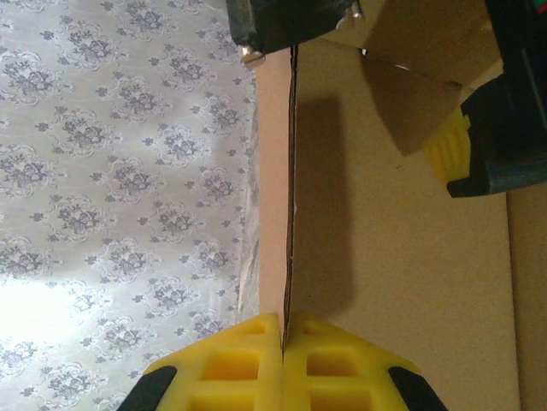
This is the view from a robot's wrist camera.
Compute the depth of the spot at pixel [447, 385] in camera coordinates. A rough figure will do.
Somewhere near 15 centimeters.
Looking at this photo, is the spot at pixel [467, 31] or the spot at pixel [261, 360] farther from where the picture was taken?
The spot at pixel [467, 31] is deeper.
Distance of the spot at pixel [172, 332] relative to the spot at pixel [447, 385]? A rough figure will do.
Approximately 46 centimeters.
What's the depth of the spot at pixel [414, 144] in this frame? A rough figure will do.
15 centimeters.
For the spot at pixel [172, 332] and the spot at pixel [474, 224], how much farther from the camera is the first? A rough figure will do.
About 36 centimeters further away.
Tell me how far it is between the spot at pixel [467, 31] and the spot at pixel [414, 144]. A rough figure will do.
About 5 centimeters.
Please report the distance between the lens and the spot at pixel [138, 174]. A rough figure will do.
Looks like 49 centimeters.
